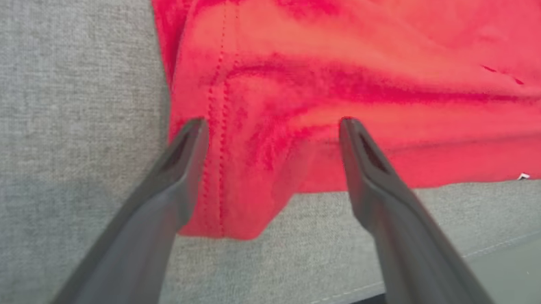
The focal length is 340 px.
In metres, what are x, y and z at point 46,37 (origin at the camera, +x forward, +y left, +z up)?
(0.100, 0.072, 0.037)

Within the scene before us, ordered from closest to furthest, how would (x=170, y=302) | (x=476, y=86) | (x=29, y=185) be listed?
1. (x=29, y=185)
2. (x=170, y=302)
3. (x=476, y=86)

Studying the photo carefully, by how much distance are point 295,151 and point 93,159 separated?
74 mm

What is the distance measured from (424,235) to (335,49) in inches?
3.49

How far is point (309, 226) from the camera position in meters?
0.156

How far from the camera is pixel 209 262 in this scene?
137 millimetres

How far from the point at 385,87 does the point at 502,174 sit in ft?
0.403

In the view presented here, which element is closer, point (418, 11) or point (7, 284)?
point (7, 284)

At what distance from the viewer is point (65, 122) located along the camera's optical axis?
0.106 metres

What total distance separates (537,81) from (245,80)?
8.70 inches

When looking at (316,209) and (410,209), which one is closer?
(410,209)

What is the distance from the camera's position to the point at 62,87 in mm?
104

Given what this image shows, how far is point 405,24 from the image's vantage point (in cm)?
16.2

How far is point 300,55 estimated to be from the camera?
126 mm

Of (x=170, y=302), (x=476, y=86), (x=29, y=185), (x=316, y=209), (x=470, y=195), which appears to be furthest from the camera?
(x=470, y=195)

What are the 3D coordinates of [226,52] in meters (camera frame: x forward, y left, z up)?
(0.115, 0.015, 0.036)

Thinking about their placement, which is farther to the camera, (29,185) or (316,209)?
(316,209)

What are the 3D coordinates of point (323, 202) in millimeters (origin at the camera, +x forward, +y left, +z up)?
(157, -25, -22)

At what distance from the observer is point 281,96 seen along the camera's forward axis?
129 mm

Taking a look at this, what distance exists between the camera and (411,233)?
0.232ft

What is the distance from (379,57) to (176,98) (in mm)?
92

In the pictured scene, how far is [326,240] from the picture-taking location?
16.2 cm

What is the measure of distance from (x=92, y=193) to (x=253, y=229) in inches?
2.33
